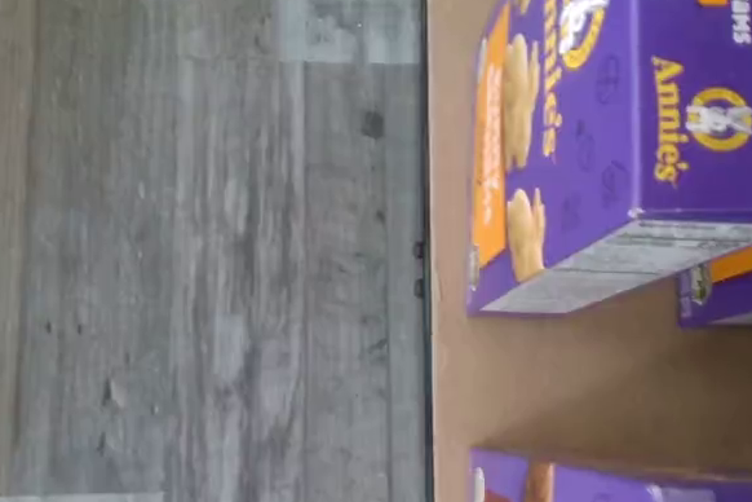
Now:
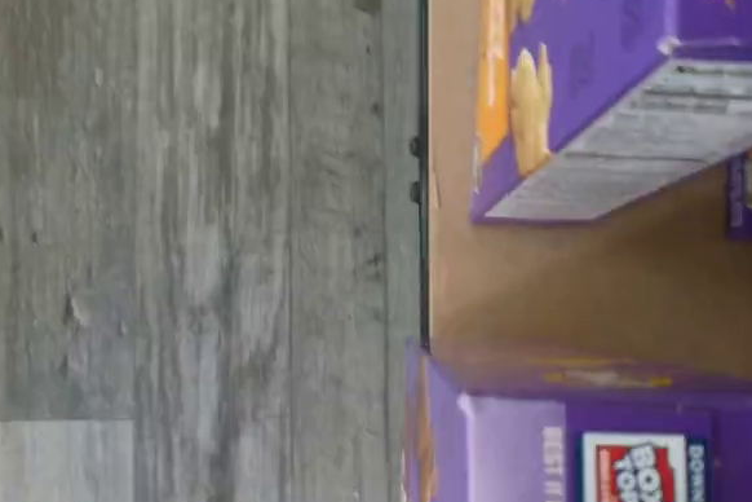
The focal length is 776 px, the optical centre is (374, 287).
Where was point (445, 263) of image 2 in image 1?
[446, 349]
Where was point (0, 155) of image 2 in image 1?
[51, 256]
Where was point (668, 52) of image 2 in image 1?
[635, 216]
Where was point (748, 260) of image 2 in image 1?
[695, 347]
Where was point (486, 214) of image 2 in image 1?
[482, 308]
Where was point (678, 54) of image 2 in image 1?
[641, 217]
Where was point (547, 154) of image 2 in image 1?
[541, 269]
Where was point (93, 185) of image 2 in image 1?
[133, 282]
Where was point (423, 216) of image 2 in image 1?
[426, 308]
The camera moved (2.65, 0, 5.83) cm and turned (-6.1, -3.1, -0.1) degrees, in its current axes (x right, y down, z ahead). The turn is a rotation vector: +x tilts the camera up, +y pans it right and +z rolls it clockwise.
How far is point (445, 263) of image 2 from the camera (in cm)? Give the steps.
Same point in image 1: (446, 349)
Lens distortion: small
Corrected for the turn = (446, 349) rotated by (6.1, 3.1, 0.1) degrees = (488, 267)
Parallax in x = 488 - 445 = 43 px
Pixels from centre = 488 - 374 = 114 px
Depth = (focal length * move right - pixels from centre * move ahead) / parallax = (776 * 2.65 - 114 * 5.83) / 43 = (2056.4 - 664.62) / 43 = 1391.78 / 43 = 32.4 cm
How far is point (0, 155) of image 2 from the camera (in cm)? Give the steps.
Same point in image 1: (51, 256)
Lens distortion: small
Corrected for the turn = (51, 256) rotated by (6.1, 3.1, 0.1) degrees = (96, 174)
Parallax in x = 96 - 0 = 96 px
Pixels from centre = 96 - 374 = -278 px
Depth = (focal length * move right - pixels from centre * move ahead) / parallax = (776 * 2.65 - (-278) * 5.83) / 96 = (2056.4 - (-1620.74)) / 96 = 3677.14 / 96 = 38.3 cm
